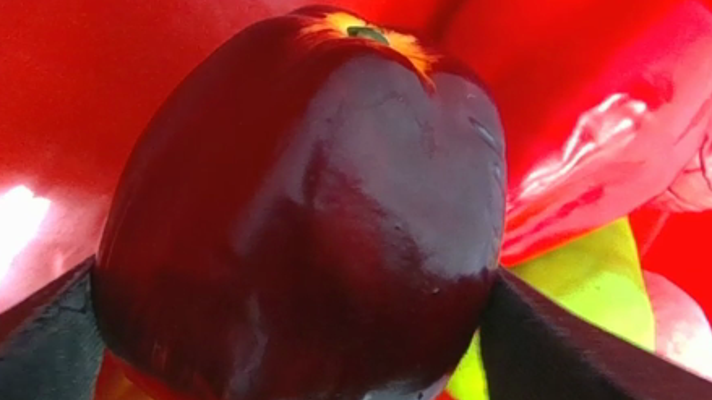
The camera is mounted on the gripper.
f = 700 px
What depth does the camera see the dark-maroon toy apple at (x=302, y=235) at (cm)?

10.7cm.

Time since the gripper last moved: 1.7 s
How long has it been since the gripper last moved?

1.7 seconds

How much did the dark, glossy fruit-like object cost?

The photo can't tell us what it cost.

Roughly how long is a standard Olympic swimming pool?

An Olympic swimming pool is 50 metres long.

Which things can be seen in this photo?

A glossy dark-red apple-like object, dark gripper fingers on either side, shiny red surfaces and something yellow-green.

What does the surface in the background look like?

Shiny and bright red

